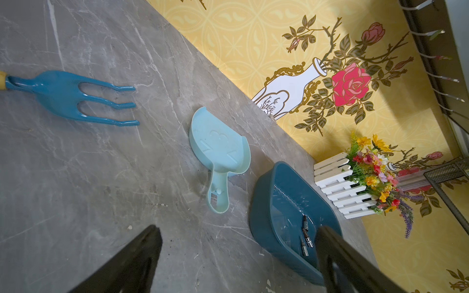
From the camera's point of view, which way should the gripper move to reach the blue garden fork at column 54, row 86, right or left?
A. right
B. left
B. left
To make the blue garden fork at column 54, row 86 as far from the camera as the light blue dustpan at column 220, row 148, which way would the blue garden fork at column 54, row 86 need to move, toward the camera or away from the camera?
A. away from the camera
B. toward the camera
A. away from the camera
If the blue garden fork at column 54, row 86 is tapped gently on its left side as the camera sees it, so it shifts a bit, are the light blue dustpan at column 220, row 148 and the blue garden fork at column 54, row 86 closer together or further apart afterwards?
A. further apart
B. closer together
B. closer together
